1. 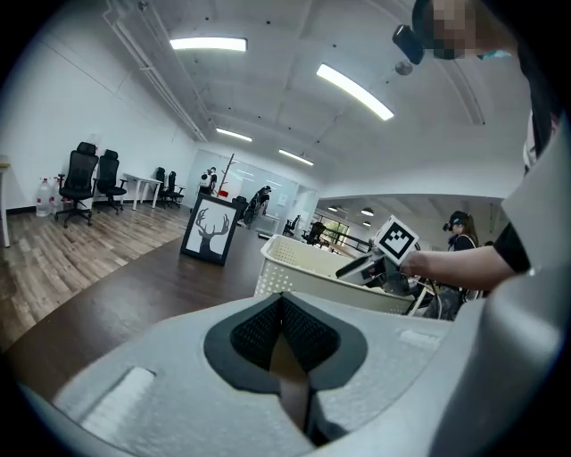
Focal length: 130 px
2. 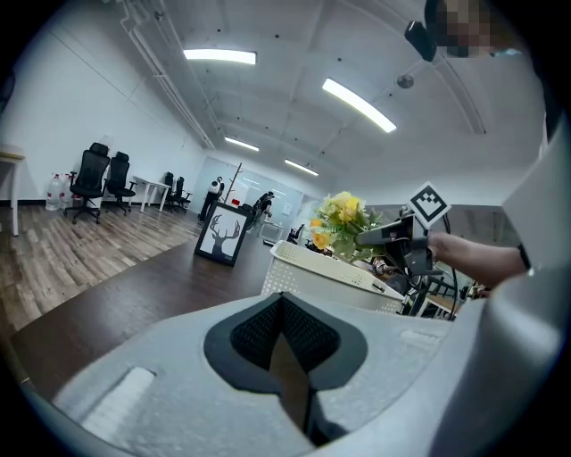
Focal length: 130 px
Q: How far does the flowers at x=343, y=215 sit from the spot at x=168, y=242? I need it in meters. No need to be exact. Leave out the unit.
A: 2.6
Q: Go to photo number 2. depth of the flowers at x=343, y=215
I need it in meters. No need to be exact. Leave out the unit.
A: 0.3
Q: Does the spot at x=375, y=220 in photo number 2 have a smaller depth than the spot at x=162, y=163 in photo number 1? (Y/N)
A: Y.
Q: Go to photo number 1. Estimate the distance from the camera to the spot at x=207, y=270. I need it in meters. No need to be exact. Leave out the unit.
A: 0.4
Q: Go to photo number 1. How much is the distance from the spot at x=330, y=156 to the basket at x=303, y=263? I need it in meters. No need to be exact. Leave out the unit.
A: 4.9
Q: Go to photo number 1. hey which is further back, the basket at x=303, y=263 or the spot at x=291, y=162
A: spot at x=291, y=162
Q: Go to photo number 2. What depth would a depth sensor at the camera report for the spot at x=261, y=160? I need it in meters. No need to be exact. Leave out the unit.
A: 5.0
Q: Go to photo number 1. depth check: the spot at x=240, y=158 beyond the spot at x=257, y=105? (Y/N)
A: Y.
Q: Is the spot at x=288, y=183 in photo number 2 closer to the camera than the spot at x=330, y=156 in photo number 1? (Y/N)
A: N.
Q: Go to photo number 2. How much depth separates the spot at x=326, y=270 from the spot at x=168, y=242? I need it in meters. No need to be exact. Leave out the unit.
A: 1.4
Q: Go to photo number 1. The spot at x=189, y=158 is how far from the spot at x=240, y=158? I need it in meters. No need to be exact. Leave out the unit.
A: 2.0
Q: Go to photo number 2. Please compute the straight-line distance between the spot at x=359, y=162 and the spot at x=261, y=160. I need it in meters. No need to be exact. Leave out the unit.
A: 3.5
